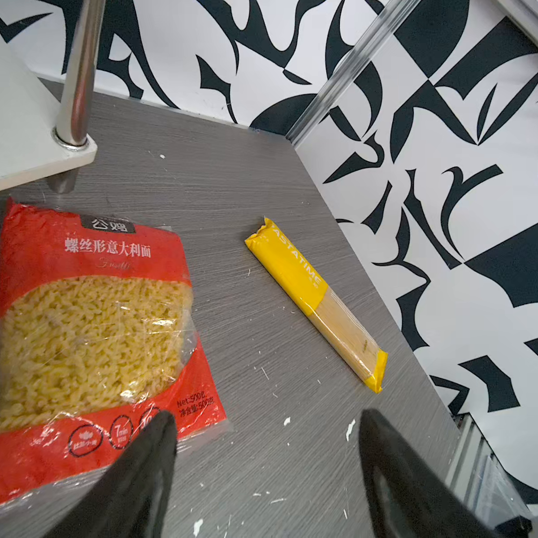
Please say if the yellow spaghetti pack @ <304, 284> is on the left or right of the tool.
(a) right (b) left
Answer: (a)
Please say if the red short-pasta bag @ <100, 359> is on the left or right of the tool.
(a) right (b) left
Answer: (b)
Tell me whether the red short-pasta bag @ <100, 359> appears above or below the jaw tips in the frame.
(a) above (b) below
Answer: (a)
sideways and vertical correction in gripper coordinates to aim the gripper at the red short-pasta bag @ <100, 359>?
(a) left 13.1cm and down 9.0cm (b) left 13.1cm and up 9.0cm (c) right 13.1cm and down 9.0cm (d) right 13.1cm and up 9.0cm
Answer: (a)
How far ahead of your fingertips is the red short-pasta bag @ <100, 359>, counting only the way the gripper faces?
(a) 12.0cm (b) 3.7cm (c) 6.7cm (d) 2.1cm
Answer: (a)
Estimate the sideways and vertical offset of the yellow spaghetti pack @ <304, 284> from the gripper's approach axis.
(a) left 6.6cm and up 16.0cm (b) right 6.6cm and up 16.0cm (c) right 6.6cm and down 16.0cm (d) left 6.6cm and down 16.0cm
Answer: (c)
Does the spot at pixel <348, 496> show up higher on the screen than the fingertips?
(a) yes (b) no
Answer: (b)
